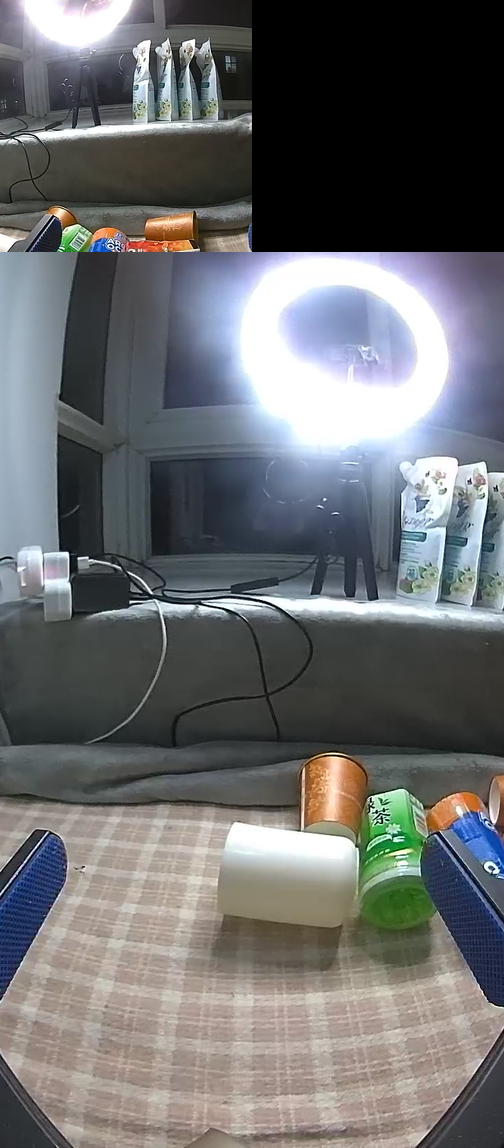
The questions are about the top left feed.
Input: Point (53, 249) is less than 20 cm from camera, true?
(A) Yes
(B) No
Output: (A)
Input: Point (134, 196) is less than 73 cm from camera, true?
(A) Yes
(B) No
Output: (A)
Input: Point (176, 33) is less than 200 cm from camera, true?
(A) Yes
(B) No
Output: (A)
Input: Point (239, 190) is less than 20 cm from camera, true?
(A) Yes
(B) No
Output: (B)
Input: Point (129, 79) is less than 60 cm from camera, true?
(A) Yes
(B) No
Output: (B)
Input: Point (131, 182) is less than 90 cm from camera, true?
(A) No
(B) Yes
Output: (B)
